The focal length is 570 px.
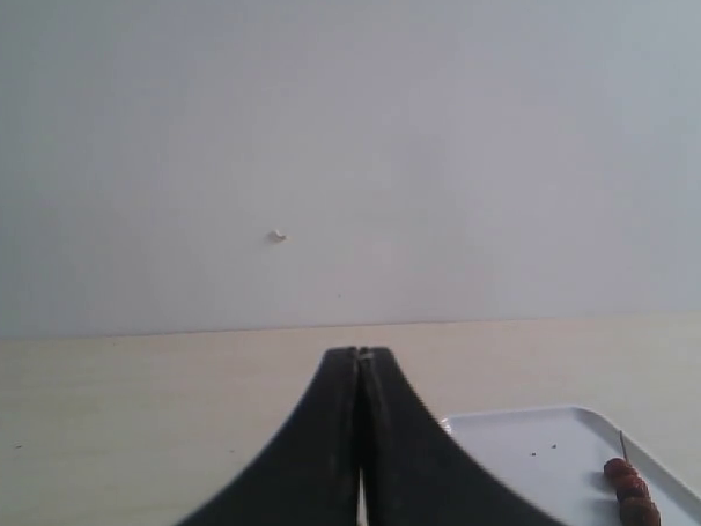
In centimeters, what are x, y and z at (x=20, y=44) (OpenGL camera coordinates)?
(-30.8, 20.4, -52.9)

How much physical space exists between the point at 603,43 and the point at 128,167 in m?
0.581

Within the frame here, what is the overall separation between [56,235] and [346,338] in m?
0.351

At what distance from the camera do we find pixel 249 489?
70 mm

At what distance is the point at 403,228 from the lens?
722 mm

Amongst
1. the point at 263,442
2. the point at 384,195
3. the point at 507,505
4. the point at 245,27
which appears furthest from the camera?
the point at 384,195

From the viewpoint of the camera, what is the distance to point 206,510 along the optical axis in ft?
0.215

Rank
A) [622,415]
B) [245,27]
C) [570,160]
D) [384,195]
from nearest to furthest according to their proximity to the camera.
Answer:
[245,27]
[622,415]
[384,195]
[570,160]

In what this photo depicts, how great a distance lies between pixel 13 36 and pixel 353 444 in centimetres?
58.7

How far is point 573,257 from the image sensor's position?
0.822 meters

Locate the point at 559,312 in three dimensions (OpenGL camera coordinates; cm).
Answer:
(31.2, -7.4, -85.7)

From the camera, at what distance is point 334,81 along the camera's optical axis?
624 millimetres

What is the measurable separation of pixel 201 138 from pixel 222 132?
0.023 metres

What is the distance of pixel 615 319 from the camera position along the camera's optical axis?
88.3cm

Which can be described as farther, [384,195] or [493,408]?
[384,195]

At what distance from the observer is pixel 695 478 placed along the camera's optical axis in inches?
20.76

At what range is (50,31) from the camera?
0.531 metres

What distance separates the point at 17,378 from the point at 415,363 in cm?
41.9

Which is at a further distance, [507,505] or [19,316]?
[19,316]

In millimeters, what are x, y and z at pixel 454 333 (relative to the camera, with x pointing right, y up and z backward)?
(140, -95, -774)

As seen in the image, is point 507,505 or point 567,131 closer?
point 507,505

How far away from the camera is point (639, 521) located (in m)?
0.445

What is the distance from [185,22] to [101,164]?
0.555 feet
